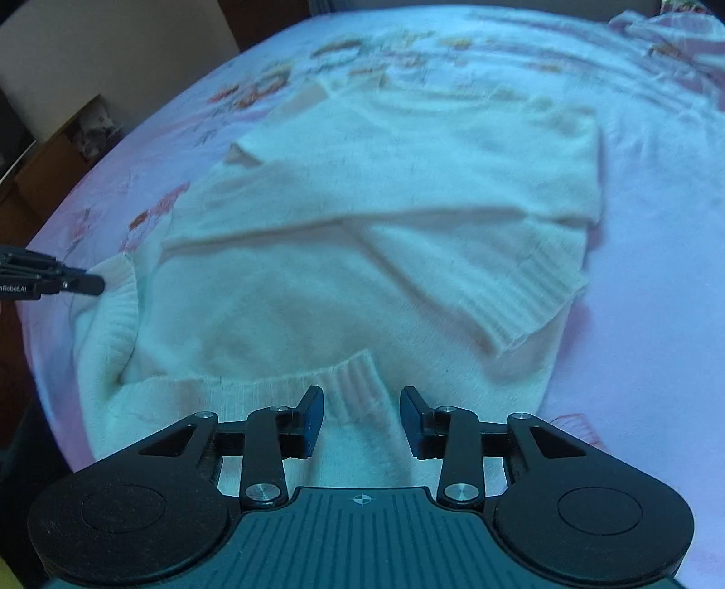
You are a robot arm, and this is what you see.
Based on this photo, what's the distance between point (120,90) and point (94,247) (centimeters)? roughly 219.9 cm
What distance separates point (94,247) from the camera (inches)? roughly 14.0 in
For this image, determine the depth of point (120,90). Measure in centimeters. roughly 146.7 cm
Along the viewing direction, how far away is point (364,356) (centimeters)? roughly 17.8 cm
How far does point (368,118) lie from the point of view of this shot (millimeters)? roughly 317 mm
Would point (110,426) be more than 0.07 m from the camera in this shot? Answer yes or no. yes
